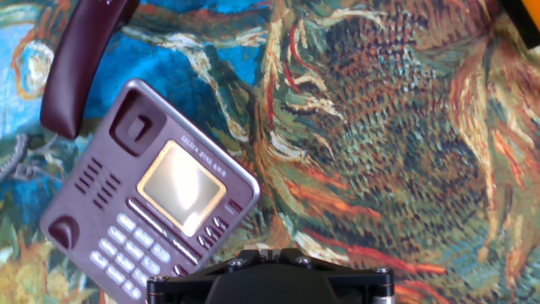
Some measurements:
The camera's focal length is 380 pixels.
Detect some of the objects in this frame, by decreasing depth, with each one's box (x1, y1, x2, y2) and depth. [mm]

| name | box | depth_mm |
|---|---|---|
| maroon telephone handset | [40, 0, 138, 139] | 396 |
| maroon desk telephone | [40, 0, 260, 303] | 378 |

